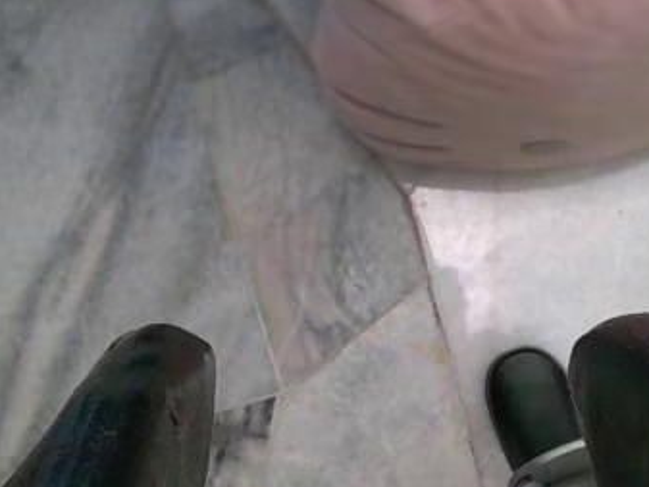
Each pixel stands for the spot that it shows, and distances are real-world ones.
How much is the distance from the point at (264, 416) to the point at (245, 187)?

7.5 inches

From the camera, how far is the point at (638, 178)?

24.1 inches

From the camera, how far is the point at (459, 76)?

15.7 inches

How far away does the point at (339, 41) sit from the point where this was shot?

16.8 inches

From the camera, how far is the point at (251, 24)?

26.4 inches

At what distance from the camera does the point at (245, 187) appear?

26.1 inches

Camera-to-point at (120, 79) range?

27.1 inches

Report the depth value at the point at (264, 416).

25.6 inches

